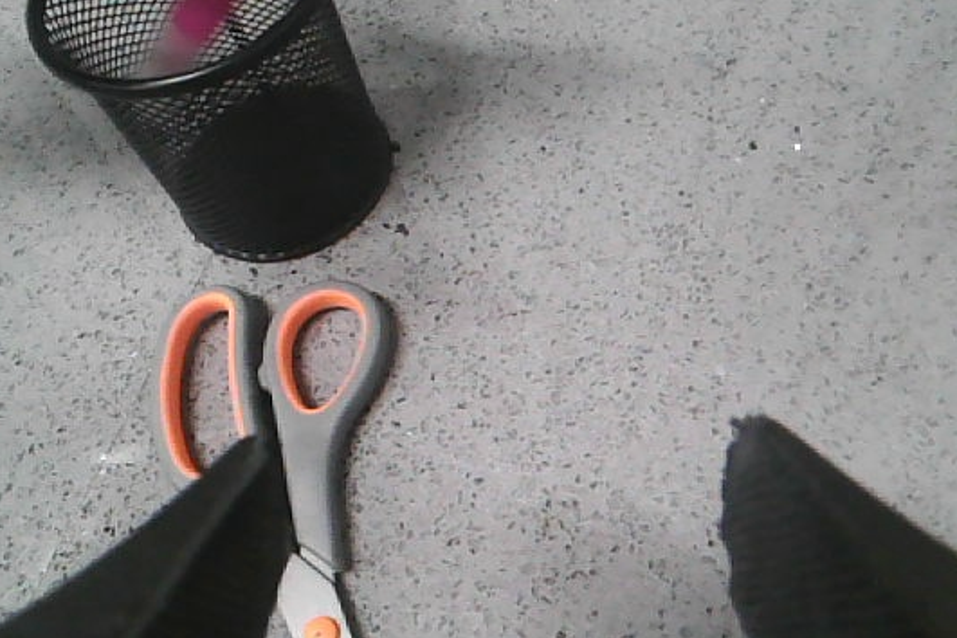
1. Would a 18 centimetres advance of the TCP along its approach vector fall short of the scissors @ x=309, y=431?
No
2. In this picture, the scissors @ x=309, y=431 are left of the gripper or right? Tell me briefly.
It's left for the scissors @ x=309, y=431.
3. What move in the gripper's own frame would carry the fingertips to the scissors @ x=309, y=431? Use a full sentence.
Move 6.0 centimetres to the left, 7.5 centimetres down and 13.5 centimetres forward.
